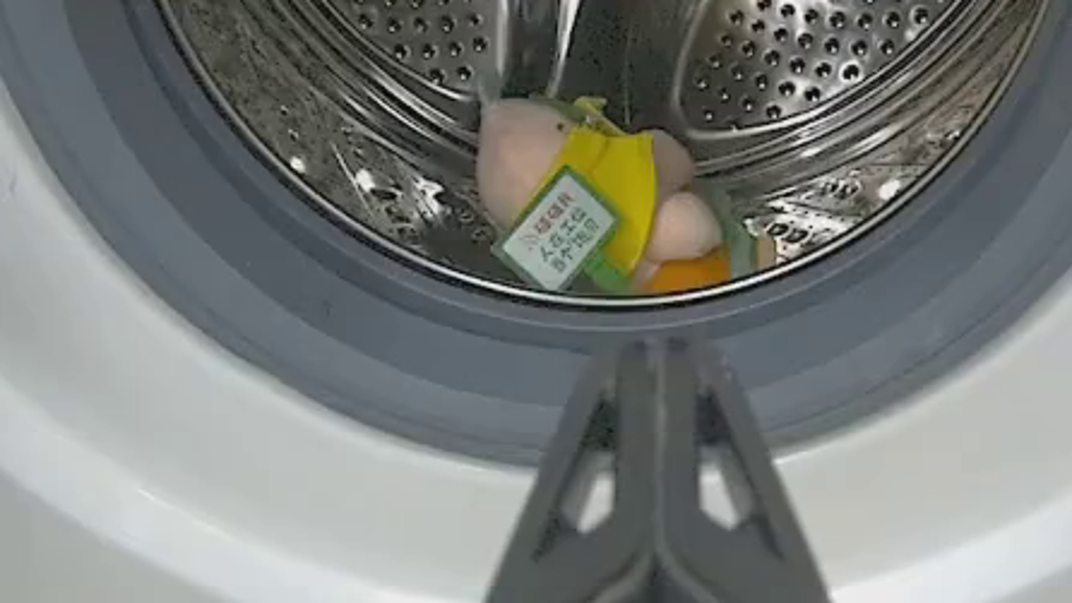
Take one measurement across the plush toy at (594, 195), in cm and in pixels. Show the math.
Real size ≈ 10.4 cm
Endpoints: (481, 195), (712, 195)
Size in the image = 712 - 481 = 231 px
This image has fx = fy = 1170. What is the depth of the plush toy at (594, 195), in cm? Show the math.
Distance = focal length × real size / size in the image = 1170 × 10.4 / 231 = 52.7 cm
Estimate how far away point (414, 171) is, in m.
0.51
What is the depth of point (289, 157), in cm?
45.1
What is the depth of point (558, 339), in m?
0.45
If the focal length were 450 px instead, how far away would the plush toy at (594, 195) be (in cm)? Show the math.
Distance = focal length × real size / size in the image = 450 × 10.4 / 231 = 20.3 cm
